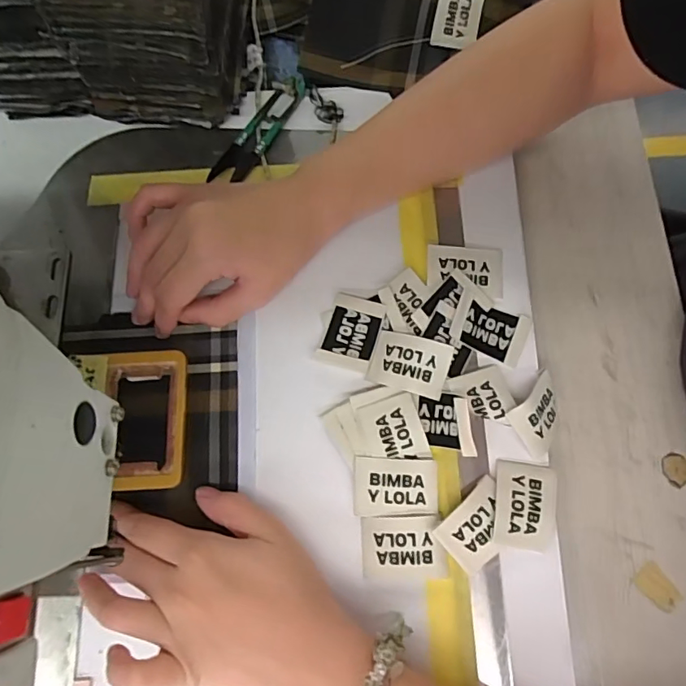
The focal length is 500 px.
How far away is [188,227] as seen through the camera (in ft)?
0.90

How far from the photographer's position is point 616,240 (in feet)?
1.16

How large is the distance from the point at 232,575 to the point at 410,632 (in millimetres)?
104

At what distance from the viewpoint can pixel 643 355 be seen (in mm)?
329

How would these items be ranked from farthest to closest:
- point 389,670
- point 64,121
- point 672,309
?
point 64,121
point 672,309
point 389,670

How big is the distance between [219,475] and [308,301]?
123mm

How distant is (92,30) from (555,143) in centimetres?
31.2

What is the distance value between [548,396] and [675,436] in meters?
0.09

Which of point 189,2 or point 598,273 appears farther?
point 598,273

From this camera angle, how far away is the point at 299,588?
25.3 cm

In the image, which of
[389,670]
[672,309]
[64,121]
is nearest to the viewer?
[389,670]

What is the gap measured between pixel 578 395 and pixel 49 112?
1.408ft

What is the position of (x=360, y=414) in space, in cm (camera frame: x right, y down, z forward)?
(1.1, 4.3, 30.1)

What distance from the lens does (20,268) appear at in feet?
1.04

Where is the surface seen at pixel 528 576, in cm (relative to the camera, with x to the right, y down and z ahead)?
(10.5, 13.3, 28.3)

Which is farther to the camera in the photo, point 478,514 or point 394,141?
point 394,141

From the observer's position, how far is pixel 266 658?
239mm

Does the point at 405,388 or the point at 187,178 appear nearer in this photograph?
the point at 405,388

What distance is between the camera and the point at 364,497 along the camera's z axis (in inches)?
11.51

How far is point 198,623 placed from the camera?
9.81 inches

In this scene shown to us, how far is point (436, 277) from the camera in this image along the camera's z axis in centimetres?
32.5

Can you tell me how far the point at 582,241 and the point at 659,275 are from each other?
0.182 feet

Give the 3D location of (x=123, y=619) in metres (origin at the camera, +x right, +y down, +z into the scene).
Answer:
(-0.110, 0.139, 0.251)
